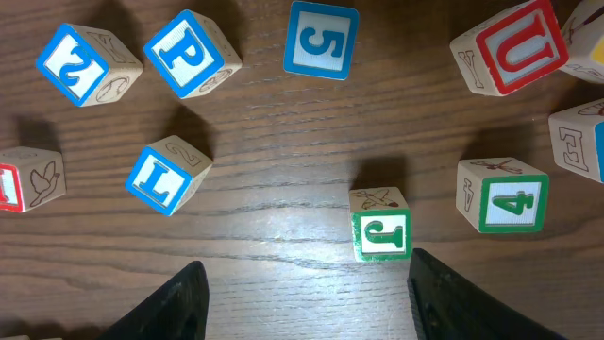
> How far am I from the blue-framed cube at x=87, y=62, measured at the fingertips? In millimetres, please. Roughly is fine. Spell it out.
One hundred forty-five millimetres
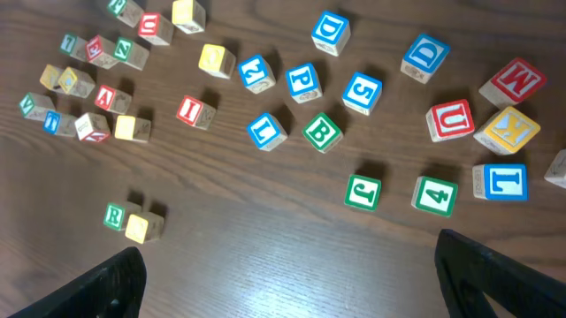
> How far am I from the blue-framed cube at x=363, y=93, measured at the fingertips? In millimetres, please. Roughly is fine. Spell it out.
Two hundred twenty-seven millimetres
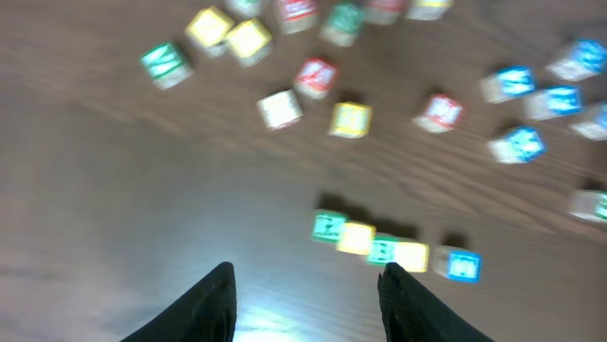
> How far am I from the block at x=508, y=85, measured at the fingertips? In millimetres, please. Roughly is fine. Spell it out.
Three hundred fifty-four millimetres
